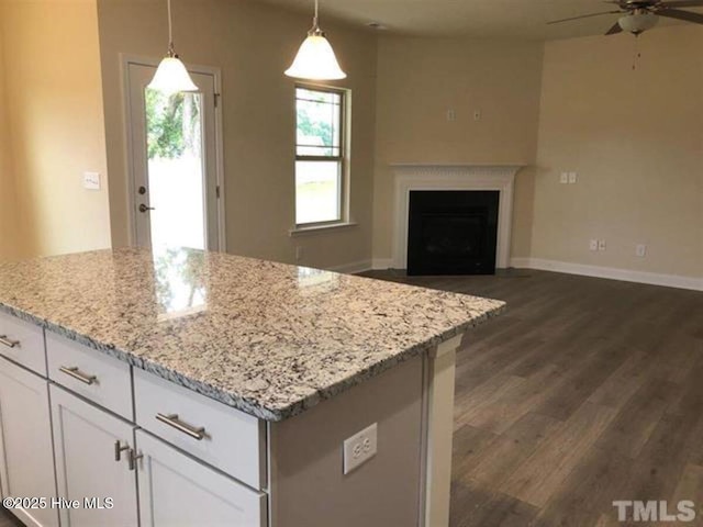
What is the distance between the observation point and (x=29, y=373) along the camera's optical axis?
1740 mm

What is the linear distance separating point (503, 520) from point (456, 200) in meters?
4.83

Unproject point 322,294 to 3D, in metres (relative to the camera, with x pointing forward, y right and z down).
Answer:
(1.86, -0.10, 0.11)

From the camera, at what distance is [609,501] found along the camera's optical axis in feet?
7.36

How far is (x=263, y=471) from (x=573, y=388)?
272 cm

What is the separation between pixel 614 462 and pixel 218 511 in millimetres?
2012

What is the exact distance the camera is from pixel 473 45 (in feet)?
20.9

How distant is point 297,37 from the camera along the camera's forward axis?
17.5ft

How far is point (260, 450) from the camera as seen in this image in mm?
1091

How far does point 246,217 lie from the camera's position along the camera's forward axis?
5.13 m

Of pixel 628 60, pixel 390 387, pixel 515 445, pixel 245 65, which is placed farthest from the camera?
pixel 628 60

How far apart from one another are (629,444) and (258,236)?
11.9ft

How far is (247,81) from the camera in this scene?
4.94 metres

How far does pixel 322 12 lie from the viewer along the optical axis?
522 cm

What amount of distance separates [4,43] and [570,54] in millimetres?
5693

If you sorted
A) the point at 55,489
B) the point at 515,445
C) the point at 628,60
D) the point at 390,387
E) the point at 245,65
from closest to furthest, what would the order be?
1. the point at 390,387
2. the point at 55,489
3. the point at 515,445
4. the point at 245,65
5. the point at 628,60

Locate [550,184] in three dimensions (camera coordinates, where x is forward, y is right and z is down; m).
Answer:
(6.71, 2.43, -0.96)

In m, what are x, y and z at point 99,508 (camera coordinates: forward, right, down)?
(1.59, -0.73, 0.71)

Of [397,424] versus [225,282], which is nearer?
[397,424]

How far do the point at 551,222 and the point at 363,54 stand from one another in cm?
303

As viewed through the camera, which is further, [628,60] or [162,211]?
[628,60]

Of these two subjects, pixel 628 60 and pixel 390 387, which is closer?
pixel 390 387

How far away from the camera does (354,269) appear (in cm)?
652
